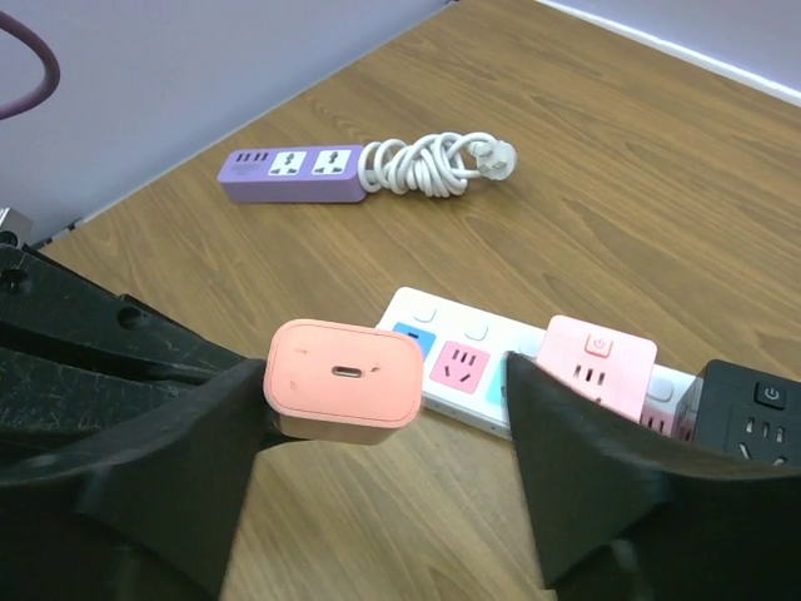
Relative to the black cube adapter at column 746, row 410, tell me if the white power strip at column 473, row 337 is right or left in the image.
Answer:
Left.
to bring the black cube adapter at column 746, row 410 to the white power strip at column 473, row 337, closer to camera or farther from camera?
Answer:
Farther.
